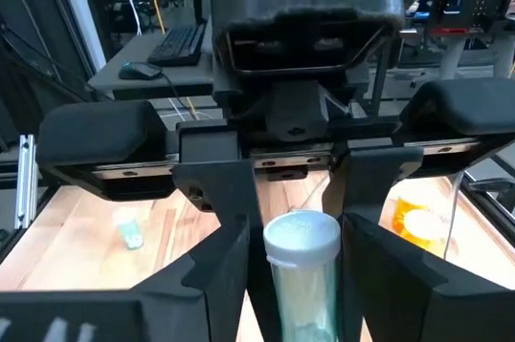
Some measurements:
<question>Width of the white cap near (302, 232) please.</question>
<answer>That'd be about 24 mm.</answer>
